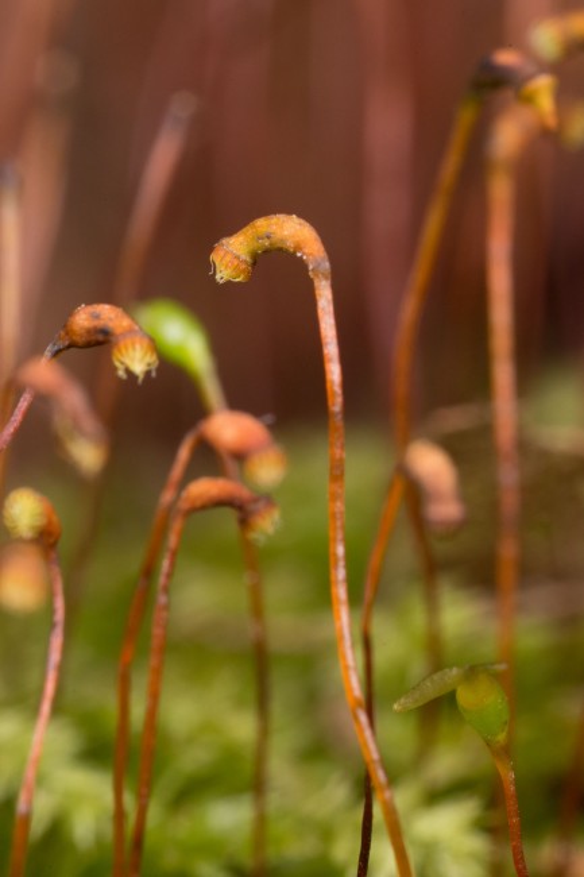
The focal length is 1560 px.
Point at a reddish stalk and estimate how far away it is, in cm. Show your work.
Position in the image: (503, 359)
Opposite edges: (509, 111), (509, 694)
Size in pixels = 694 - 111 = 583 px
Real size ~ 1.7 cm
Depth = focal length * real size / size in pixels = 1560 * 1.7 / 583 = 4.5 cm
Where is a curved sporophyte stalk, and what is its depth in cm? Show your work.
Position in the image: (424, 270)
Opposite edges: (364, 621), (499, 49)
Size in pixels = sqrt((499 - 364)**2 + (621 - 49)**2) = 588 px
Real size ~ 1.5 cm
Depth = focal length * real size / size in pixels = 1560 * 1.5 / 588 = 4.0 cm
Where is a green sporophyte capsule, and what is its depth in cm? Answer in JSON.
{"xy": [484, 706], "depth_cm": 3.1}
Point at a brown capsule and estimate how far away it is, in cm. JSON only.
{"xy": [269, 240], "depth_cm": 3.2}
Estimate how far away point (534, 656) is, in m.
0.054
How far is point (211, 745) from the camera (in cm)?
4.8
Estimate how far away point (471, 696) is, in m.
0.031
